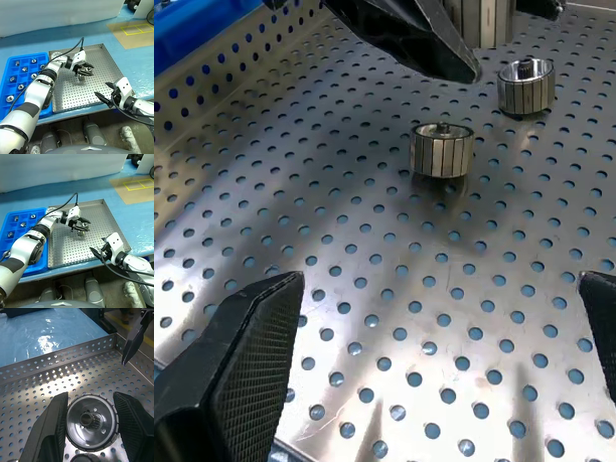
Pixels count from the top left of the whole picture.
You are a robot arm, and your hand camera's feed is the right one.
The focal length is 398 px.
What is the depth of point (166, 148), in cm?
27.2
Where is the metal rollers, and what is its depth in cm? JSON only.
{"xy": [442, 147], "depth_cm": 21.1}
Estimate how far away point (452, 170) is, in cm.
21.8
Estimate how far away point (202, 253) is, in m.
0.22
